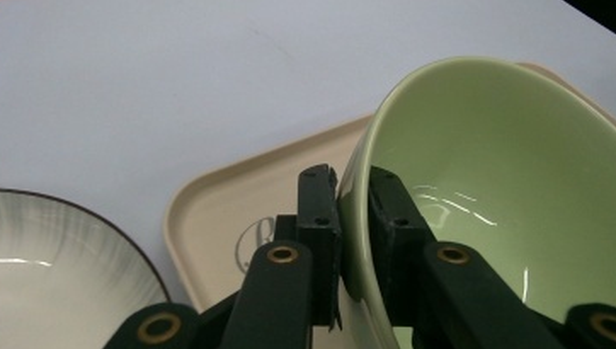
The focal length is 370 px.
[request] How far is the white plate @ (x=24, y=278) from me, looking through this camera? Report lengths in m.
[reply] 0.167
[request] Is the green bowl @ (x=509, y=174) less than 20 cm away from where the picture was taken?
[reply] Yes
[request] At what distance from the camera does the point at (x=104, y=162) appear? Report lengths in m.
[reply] 0.221
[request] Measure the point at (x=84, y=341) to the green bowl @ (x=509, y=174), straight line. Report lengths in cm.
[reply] 18.7
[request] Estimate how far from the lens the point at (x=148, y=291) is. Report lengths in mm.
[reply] 159
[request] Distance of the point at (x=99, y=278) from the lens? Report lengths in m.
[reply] 0.168
